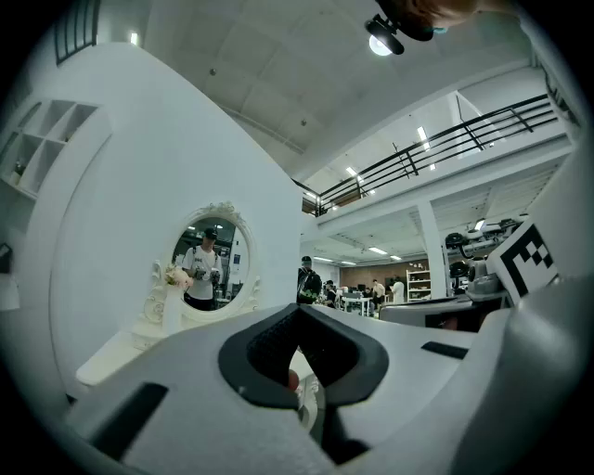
- Depth of the point at (284, 224) from the viewer?
A. 1.75 m
B. 0.71 m
C. 1.12 m
- C
- How far is the point at (298, 250) from the point at (321, 110)?
A. 4.45 m
B. 20.21 m
C. 9.48 m
- A
- Does the point at (298, 250) appear closer to the camera than the point at (414, 153) in this picture?
A. Yes
B. No
- A
- What distance separates the point at (366, 299) from the camera?
A. 4.59 m
B. 3.24 m
- A
